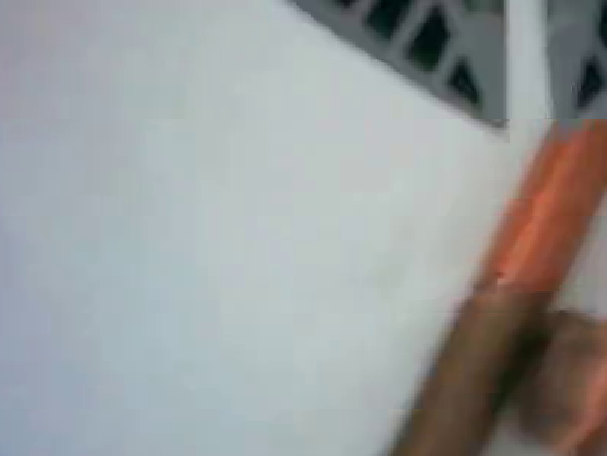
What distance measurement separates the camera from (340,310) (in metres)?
0.202

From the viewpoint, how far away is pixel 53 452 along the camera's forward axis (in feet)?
0.749

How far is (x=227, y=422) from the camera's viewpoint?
0.704ft

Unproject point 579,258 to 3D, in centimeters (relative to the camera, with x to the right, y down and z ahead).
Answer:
(7.6, 0.9, 18.6)

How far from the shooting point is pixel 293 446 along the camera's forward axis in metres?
0.212

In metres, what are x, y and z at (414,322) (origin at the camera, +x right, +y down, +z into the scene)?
(0.033, 0.028, 0.198)

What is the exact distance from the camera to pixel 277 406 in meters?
0.211

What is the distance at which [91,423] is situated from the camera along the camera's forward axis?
0.224 meters

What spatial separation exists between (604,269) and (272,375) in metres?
0.101

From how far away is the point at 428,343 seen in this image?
19.9cm

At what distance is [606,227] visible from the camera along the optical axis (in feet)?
0.602
